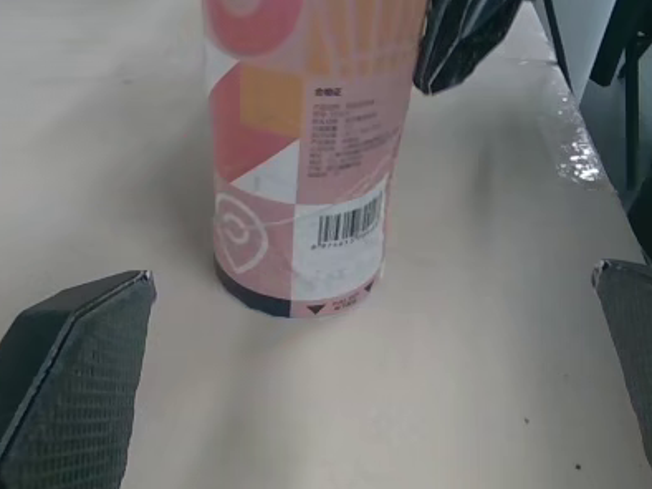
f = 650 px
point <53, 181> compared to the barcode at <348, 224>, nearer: the barcode at <348, 224>
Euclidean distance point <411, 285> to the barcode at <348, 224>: 4.7cm
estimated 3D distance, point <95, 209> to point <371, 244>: 11.8cm
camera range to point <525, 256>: 26.1cm
